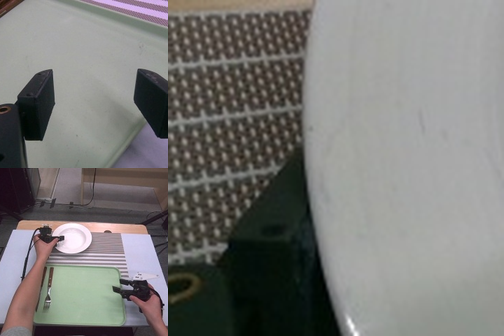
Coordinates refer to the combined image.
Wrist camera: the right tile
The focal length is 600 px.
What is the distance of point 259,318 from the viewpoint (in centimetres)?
7.0

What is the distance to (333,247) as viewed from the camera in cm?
7.0

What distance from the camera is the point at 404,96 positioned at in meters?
0.085

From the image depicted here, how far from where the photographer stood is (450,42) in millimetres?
95

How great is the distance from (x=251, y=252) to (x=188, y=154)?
1.95 inches

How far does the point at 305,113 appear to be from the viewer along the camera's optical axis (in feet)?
0.256

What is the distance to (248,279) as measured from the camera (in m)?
0.070

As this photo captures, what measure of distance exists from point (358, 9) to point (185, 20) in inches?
2.04

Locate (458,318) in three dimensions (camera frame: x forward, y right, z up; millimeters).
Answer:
(71, 15, -18)

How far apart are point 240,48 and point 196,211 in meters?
0.037

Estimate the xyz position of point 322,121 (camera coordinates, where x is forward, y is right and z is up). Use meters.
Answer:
(0.077, -0.001, 0.006)

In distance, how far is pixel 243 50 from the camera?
0.126m

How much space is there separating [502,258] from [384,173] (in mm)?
20

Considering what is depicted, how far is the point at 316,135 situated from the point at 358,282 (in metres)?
0.019

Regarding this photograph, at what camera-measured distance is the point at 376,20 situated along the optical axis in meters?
0.089

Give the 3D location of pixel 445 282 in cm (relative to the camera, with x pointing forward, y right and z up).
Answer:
(7.3, 1.4, -1.4)

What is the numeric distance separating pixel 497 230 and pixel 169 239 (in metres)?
0.055

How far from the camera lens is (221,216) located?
0.108 m
